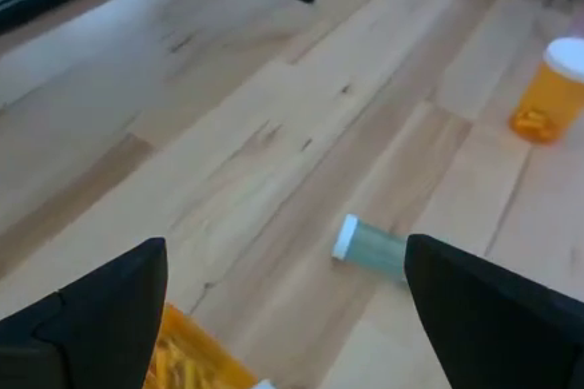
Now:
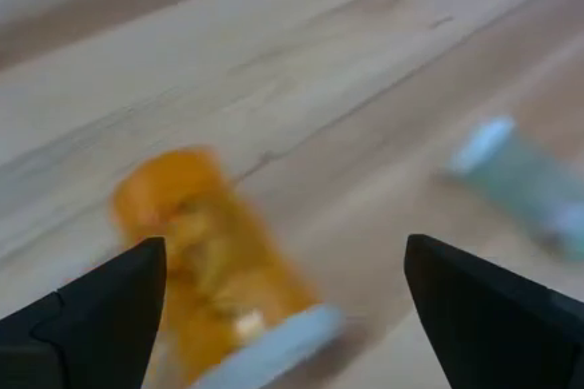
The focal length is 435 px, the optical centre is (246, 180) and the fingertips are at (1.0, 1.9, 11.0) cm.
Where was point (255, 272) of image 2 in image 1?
[216, 379]
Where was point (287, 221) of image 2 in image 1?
[231, 331]
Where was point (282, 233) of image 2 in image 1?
[228, 341]
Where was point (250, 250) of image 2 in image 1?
[208, 363]
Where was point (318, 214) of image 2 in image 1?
[252, 318]
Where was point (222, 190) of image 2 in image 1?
[185, 325]
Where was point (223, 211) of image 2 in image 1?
[189, 340]
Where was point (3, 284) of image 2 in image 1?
out of view
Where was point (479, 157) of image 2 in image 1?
[348, 242]
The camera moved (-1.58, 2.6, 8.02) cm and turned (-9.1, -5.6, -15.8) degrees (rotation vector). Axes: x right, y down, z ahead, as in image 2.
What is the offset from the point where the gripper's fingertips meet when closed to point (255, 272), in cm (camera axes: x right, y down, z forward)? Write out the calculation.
Match in image 1: (216, 379)
Lens distortion: small
Without the rotation = (216, 379) rotated by (9.1, 5.6, 15.8) degrees = (218, 291)
Shift in x = 218 - 255 = -37 px
Pixels from centre = 218 - 246 = -28 px
Depth = (focal length * move right - pixels from centre * move ahead) / shift = (435 * (-1.58) - (-28) * 8.02) / (-37) = (-687.3 - (-224.56)) / (-37) = -462.74 / (-37) = 12.5 cm
Right of the camera = (x - centre x) * depth / focal length = (255 - 246) * 12.5 / 435 = 0.3 cm
Down from the camera = (y - centre y) * depth / focal length = (272 - 180) * 12.5 / 435 = 2.6 cm
From the fingertips = (right, down, depth) - fingertips = (0.3, 2.6, 12.5) - (1.0, 1.9, 11.0) = (-0.7, 0.7, 1.5) cm
If I closed now, would that point be between the fingertips? maybe
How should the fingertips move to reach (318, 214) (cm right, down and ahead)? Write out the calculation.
Match in image 1: (252, 318)
Lens distortion: small
Without the rotation = (252, 318) rotated by (9.1, 5.6, 15.8) degrees = (266, 248)
Shift in x = 266 - 318 = -52 px
Pixels from centre = 266 - 246 = 20 px
Depth = (focal length * move right - pixels from centre * move ahead) / shift = (435 * (-1.58) - 20 * 8.02) / (-52) = (-687.3 - 160.4) / (-52) = -847.7 / (-52) = 16.3 cm
Right of the camera = (x - centre x) * depth / focal length = (318 - 246) * 16.3 / 435 = 2.7 cm
Down from the camera = (y - centre y) * depth / focal length = (214 - 180) * 16.3 / 435 = 1.3 cm
From the fingertips = (right, down, depth) - fingertips = (2.7, 1.3, 16.3) - (1.0, 1.9, 11.0) = (1.7, -0.6, 5.3) cm
If I closed now, would that point be between the fingertips? no
